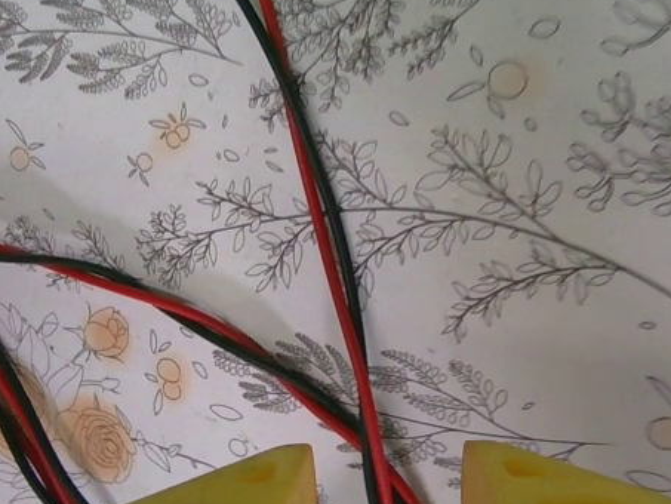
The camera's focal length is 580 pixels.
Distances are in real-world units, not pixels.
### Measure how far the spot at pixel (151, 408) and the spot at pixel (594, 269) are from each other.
14.0 cm

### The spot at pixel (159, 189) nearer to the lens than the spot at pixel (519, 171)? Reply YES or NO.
NO

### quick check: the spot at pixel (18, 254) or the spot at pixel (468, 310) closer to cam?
the spot at pixel (468, 310)

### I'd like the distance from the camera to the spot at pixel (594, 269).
12.9 cm

